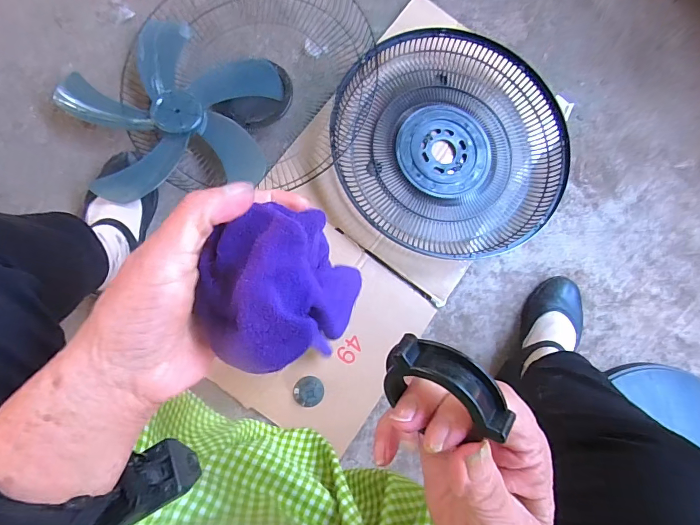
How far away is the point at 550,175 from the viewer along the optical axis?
2.318 ft

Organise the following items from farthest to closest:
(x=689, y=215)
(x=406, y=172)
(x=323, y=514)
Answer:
(x=689, y=215) → (x=406, y=172) → (x=323, y=514)

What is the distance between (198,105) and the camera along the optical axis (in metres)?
0.64

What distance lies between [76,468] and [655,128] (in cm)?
102.5

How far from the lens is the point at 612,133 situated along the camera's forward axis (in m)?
0.78

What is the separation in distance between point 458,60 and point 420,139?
172 mm

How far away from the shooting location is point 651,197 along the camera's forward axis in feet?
2.51

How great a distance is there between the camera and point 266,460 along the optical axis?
38.1 cm

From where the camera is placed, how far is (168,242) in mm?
177

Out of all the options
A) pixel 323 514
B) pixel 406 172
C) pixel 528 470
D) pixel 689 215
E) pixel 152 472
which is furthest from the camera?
pixel 689 215

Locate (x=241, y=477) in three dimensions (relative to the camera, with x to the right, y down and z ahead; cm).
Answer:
(-10.0, 19.8, 36.6)

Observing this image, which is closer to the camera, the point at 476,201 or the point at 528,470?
the point at 528,470

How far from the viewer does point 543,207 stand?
683 mm

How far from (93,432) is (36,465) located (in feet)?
0.08

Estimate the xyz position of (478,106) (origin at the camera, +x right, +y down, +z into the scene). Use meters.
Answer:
(0.239, -0.291, 0.740)

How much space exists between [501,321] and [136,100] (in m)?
0.72

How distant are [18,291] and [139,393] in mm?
130

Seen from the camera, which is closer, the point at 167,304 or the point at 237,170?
the point at 167,304

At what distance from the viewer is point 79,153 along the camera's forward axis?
2.094 feet

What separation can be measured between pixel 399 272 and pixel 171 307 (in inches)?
20.40

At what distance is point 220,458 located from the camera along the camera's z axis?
14.27 inches

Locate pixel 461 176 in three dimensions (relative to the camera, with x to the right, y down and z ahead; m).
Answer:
(0.197, -0.153, 0.703)

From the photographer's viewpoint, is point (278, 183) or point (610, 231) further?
point (610, 231)
